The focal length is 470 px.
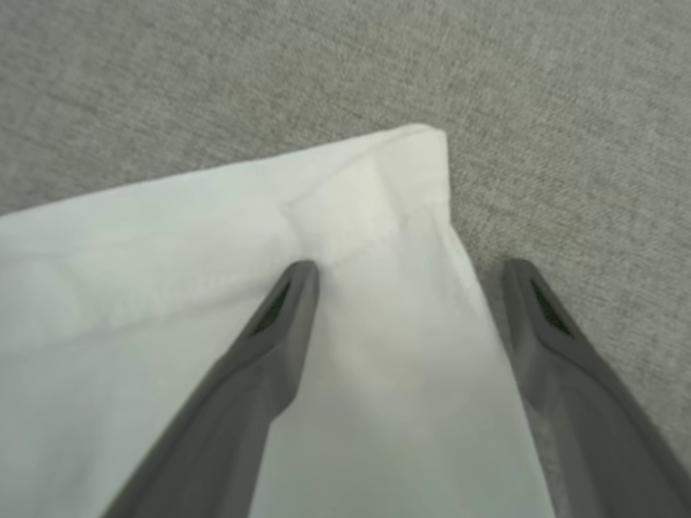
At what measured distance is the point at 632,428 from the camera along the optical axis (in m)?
0.064

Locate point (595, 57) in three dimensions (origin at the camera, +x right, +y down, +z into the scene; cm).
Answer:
(6.3, -5.1, 10.9)

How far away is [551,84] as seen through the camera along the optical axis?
108 mm

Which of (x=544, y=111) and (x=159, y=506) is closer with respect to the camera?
(x=159, y=506)

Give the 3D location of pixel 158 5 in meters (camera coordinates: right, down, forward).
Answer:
(-0.042, -0.058, 0.107)

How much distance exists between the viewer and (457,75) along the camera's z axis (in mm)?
108

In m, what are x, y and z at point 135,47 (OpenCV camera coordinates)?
(-0.047, -0.047, 0.106)

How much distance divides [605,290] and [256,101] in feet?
0.302

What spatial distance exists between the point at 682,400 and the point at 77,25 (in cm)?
16.2

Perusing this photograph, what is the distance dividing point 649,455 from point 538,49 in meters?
0.093

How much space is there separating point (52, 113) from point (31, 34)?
0.019 m

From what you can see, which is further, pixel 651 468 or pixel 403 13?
pixel 403 13

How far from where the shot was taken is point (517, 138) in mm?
107

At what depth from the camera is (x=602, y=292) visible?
0.340ft

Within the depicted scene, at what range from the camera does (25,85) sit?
105 millimetres

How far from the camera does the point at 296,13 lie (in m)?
0.108

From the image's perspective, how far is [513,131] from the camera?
10.7 cm

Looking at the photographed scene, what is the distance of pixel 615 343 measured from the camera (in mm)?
103
